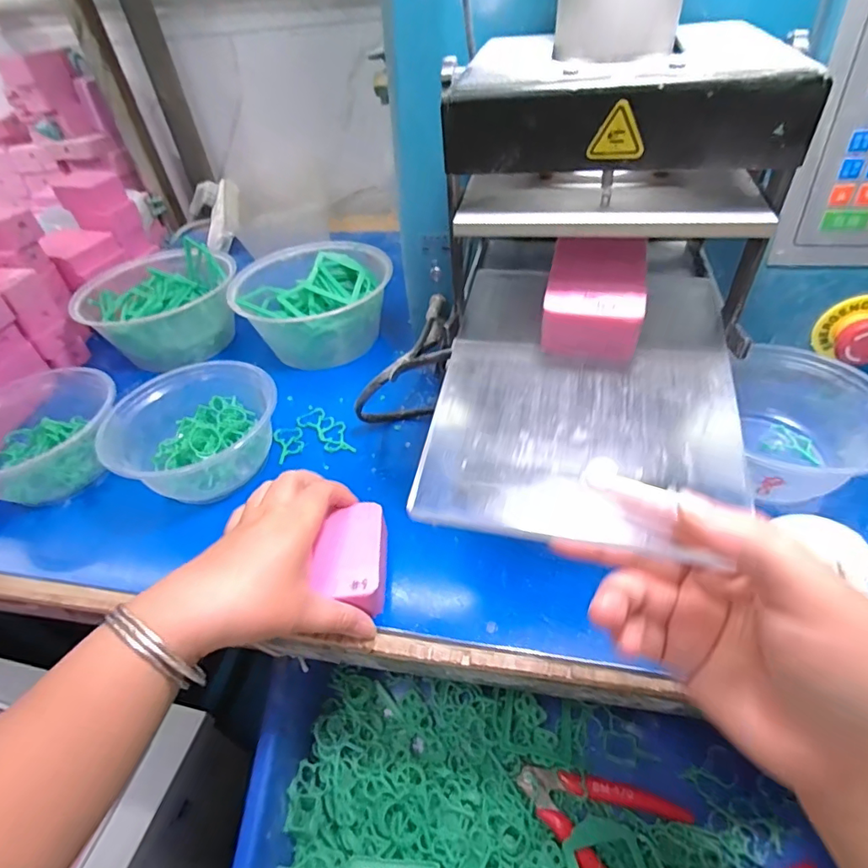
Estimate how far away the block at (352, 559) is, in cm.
33.7
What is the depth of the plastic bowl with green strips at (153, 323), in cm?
57.2
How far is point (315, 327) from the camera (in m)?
0.504
